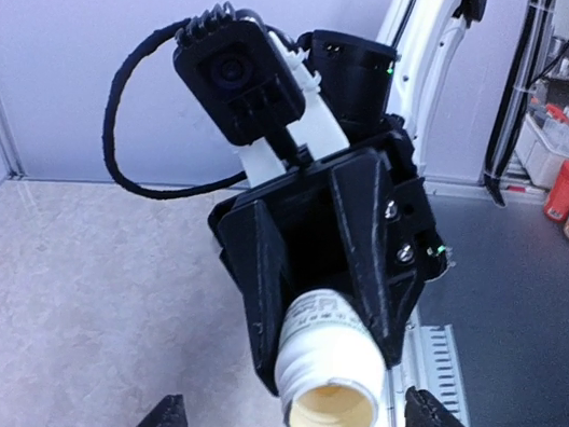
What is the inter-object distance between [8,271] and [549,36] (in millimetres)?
923

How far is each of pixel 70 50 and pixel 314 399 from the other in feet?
2.379

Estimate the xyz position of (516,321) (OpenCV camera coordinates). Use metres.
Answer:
(0.303, 0.140, 0.419)

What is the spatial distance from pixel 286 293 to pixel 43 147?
2.638 feet

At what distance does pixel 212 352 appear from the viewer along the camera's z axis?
400 millimetres

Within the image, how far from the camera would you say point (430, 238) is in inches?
6.42

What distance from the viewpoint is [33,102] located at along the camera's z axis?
2.119 ft

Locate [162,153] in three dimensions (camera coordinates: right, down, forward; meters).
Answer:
(-0.236, -0.116, 0.707)

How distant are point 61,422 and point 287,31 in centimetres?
60.3

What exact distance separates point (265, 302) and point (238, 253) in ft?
0.086

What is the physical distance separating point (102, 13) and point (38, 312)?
484mm

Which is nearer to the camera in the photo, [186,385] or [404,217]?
[404,217]

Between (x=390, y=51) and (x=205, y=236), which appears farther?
(x=205, y=236)

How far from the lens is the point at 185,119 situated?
0.659 metres

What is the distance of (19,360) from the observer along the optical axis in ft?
1.198

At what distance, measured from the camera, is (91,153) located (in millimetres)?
717

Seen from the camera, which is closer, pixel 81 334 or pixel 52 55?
pixel 81 334

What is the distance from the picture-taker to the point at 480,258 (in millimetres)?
511

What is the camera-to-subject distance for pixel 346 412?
75 millimetres

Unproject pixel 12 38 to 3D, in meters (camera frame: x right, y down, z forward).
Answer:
(-0.530, -0.344, 0.556)

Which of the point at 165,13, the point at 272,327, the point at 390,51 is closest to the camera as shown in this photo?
the point at 272,327

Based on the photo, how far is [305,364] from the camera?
0.263ft

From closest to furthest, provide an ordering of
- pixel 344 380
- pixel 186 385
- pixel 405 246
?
pixel 344 380 < pixel 405 246 < pixel 186 385
